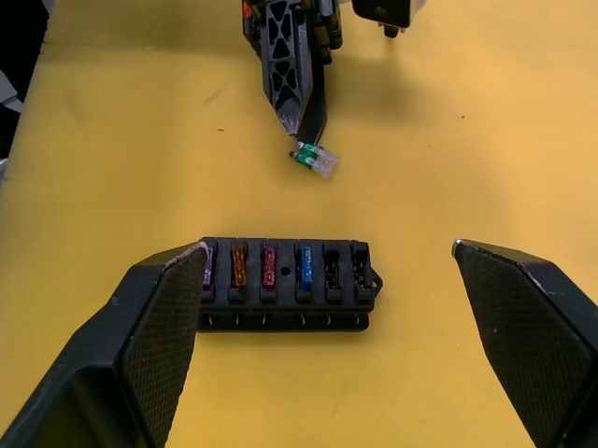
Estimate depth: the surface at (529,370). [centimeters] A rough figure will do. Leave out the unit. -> 7
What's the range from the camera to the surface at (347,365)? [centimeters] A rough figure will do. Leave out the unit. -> 19
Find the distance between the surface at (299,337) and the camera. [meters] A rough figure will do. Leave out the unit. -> 0.19
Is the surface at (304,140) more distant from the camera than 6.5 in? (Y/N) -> Y.
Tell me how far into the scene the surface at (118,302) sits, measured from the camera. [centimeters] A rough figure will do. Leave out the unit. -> 7
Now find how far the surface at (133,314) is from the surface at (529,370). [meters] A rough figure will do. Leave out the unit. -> 0.08
